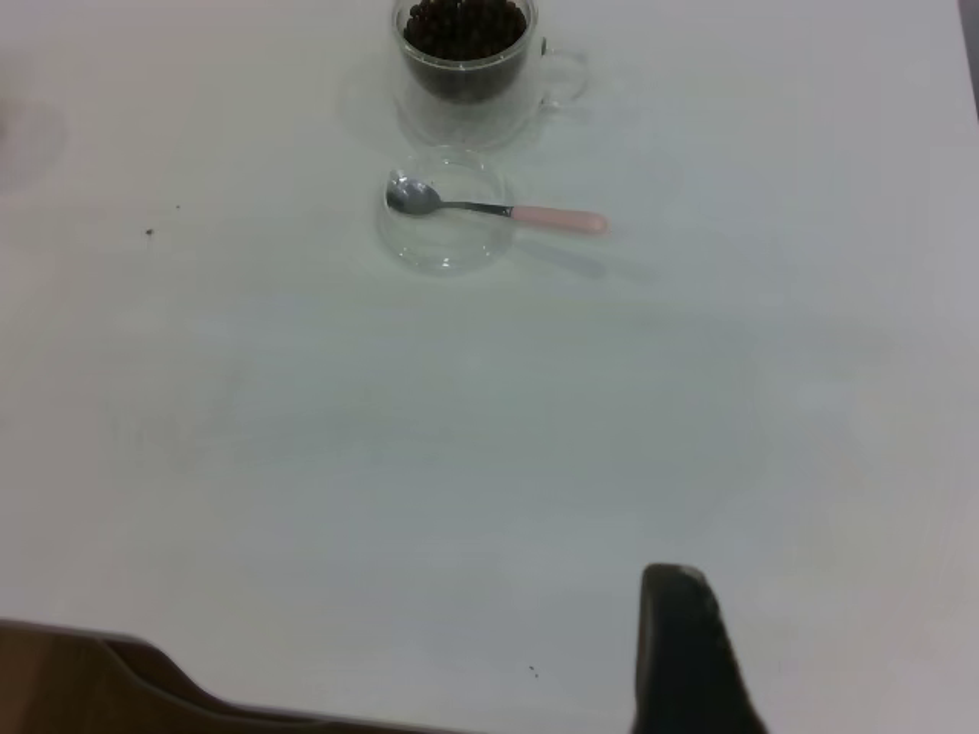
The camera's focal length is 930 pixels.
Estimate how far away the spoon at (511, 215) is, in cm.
57.1
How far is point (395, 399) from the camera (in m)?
0.515
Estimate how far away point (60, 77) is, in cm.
63.2
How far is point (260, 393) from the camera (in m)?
0.518
